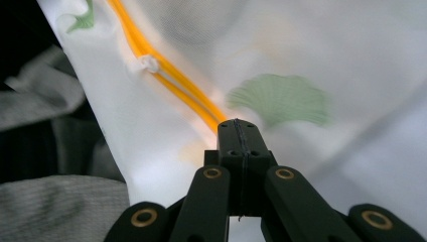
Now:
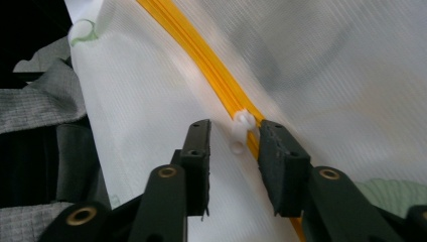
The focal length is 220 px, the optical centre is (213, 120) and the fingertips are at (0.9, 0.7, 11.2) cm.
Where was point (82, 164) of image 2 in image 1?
[78, 146]
